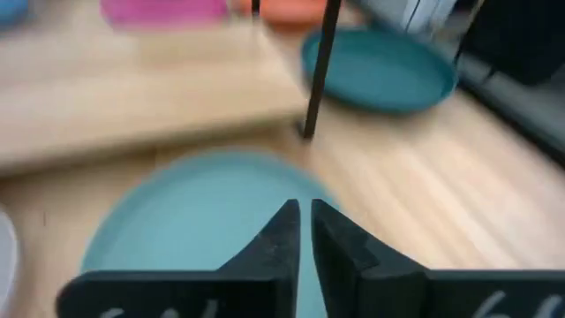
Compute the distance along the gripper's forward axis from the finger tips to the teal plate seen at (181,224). 93 millimetres in the pointing direction.
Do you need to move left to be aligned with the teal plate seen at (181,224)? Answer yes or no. Yes.
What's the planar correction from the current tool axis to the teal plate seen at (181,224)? Move the gripper 86 millimetres left and 68 millimetres down.
